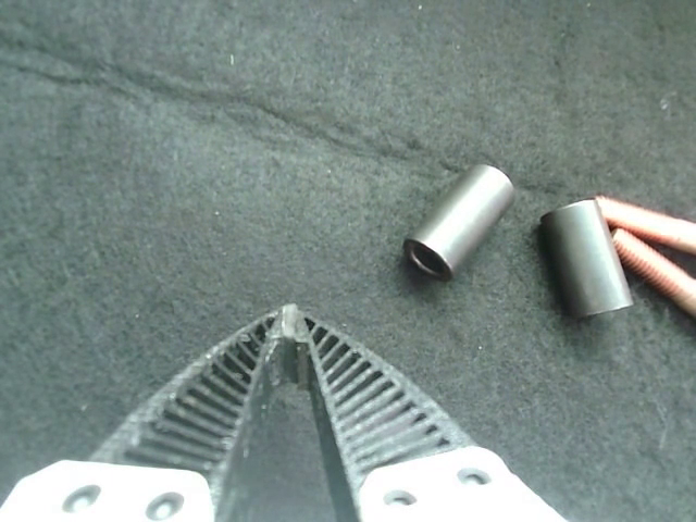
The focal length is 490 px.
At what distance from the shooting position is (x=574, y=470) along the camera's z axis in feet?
0.436

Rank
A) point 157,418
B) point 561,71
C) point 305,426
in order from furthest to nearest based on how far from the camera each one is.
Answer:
point 561,71 → point 305,426 → point 157,418

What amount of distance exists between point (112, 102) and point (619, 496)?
0.183 metres

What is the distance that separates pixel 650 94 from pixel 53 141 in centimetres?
19.7

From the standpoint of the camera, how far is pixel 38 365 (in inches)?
4.96

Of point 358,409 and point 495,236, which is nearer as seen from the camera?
point 358,409

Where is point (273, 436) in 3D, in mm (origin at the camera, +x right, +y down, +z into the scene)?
(-19, 45, 127)

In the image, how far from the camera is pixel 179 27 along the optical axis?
0.525 feet

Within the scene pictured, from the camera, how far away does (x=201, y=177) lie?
0.478 ft

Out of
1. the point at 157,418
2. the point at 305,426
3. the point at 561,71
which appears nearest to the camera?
the point at 157,418

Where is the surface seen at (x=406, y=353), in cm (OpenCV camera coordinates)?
(1.6, 2.5, 13.7)

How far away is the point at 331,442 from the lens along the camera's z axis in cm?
9.3

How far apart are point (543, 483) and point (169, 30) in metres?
0.175

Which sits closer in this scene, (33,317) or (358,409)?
(358,409)

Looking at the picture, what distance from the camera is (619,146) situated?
16.6 cm

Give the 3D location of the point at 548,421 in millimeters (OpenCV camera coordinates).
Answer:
(55, 43, 136)

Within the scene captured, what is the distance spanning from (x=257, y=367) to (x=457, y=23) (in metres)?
0.140

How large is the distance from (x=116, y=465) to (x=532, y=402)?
4.20 inches

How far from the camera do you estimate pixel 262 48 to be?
162 millimetres

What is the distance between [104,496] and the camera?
0.226ft

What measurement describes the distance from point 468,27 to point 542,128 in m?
0.045

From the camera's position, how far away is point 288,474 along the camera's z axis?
0.125 meters
